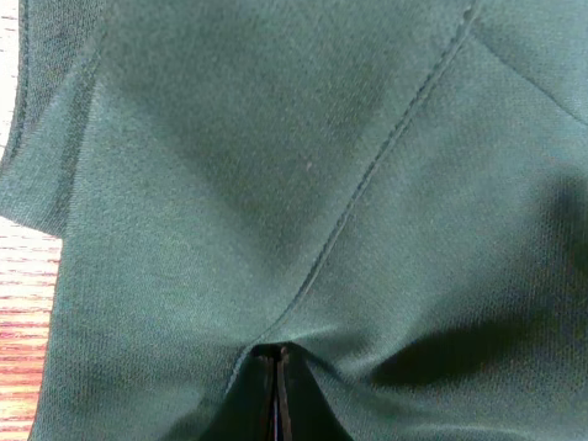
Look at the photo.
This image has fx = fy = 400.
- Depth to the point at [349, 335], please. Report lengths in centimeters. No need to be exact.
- 10 centimetres.
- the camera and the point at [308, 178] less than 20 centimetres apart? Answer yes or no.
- Yes.
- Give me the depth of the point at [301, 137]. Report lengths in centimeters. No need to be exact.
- 9 centimetres.
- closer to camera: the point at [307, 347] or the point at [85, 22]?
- The point at [85, 22].
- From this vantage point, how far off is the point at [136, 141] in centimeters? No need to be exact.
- 8 centimetres.
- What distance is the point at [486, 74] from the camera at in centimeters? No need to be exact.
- 9 centimetres.
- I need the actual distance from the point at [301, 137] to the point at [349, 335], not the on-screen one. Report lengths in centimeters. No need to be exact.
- 5 centimetres.
